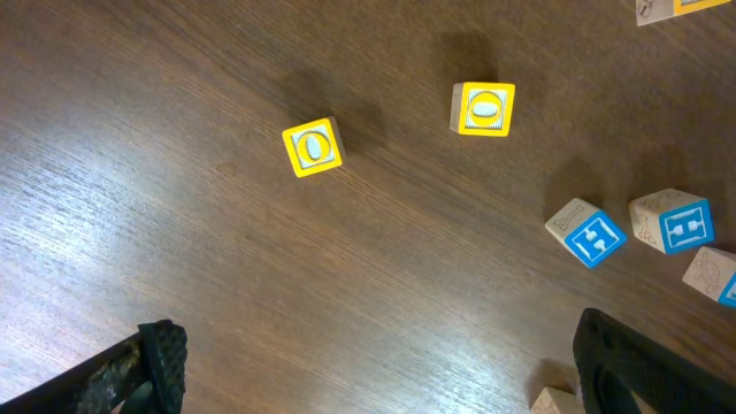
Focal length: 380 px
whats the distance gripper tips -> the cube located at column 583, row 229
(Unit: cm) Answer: ~20.1 cm
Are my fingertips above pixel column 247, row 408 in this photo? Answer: yes
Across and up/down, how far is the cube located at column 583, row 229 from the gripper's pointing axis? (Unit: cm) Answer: 13.9 cm right; 4.5 cm down
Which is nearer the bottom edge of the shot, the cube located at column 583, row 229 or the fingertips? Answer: the fingertips
